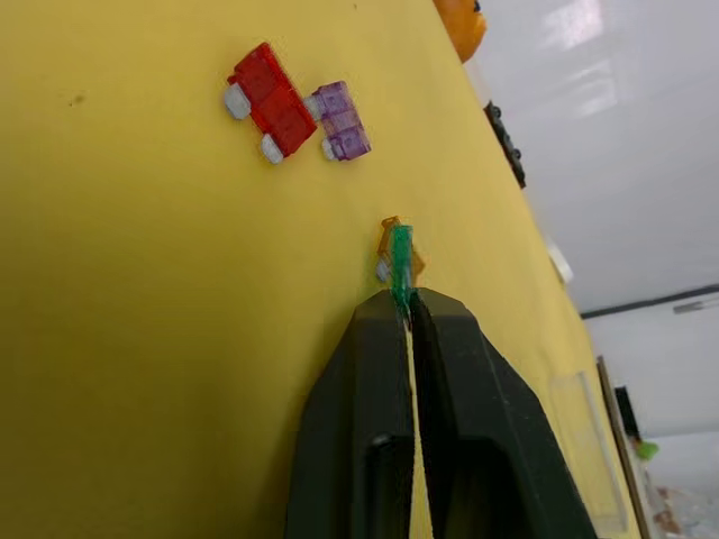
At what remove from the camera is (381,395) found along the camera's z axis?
6.5 centimetres

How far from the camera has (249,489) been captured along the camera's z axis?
6.3cm

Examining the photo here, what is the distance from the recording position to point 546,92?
93.5 centimetres

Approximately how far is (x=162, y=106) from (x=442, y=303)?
0.064m

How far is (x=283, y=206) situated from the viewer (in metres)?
0.093

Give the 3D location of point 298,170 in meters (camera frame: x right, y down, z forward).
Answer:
(-0.014, -0.023, 0.101)

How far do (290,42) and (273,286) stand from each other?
71 millimetres

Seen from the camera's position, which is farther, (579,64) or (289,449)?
(579,64)

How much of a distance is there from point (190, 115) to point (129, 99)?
0.038ft

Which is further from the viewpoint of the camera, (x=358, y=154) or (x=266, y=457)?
(x=358, y=154)

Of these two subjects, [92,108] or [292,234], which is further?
[292,234]

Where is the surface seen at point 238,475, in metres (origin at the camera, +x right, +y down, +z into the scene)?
(-0.017, 0.029, 0.063)

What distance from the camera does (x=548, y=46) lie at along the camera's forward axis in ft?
2.792

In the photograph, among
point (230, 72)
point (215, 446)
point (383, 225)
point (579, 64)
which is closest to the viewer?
point (215, 446)

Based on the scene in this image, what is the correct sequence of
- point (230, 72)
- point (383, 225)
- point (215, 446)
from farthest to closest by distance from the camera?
point (383, 225) → point (230, 72) → point (215, 446)

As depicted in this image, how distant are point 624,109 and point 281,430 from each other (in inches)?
44.77

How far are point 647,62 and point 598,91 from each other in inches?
3.81

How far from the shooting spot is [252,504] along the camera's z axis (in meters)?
0.063

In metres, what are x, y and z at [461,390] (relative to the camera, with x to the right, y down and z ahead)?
(0.014, 0.017, 0.062)

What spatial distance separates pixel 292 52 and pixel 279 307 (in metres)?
0.072

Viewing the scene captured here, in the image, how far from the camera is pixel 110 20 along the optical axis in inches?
2.75

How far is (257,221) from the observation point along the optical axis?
3.32 inches

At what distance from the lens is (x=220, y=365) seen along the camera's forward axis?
66 millimetres
